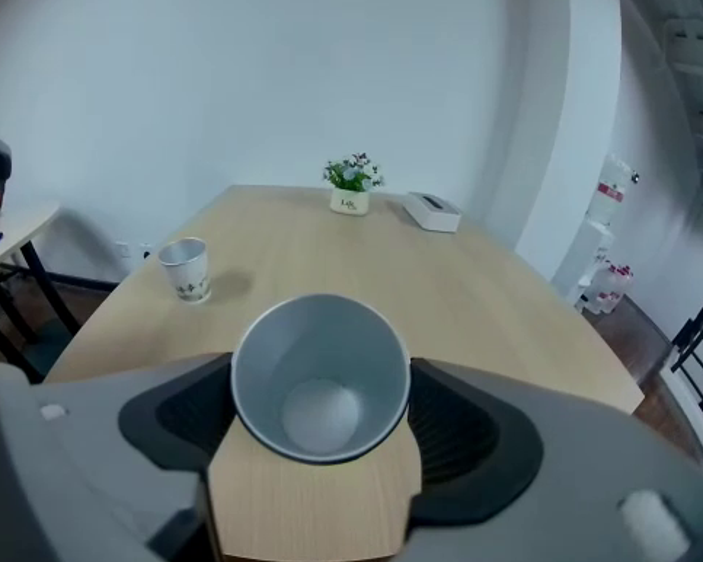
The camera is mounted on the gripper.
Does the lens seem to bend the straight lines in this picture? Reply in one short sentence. Yes, the view has a wide-angle distortion that makes the wall and table edges look curved or stretched.
camera to point (504, 283) distance pls
In cm, please. Answer in a sentence. Its depth is about 50.0 centimetres.
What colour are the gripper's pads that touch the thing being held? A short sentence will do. The gripper's pads are black.
In terms of distance to the camera, which is greater: the spot @ (185, 270) or point (288, 74)? Answer in a sentence. The more distant is point (288, 74).
Which is the far one, point (336, 268) or point (470, 216)? Answer in a sentence. The farther one is point (470, 216).
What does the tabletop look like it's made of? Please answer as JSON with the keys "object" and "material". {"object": "tabletop", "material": "wood or wood-effect laminate"}
Please compute the straight-line distance between the spot @ (185, 270) and point (504, 283). In cm, please. Answer in a sentence. That's roughly 65.5 centimetres.
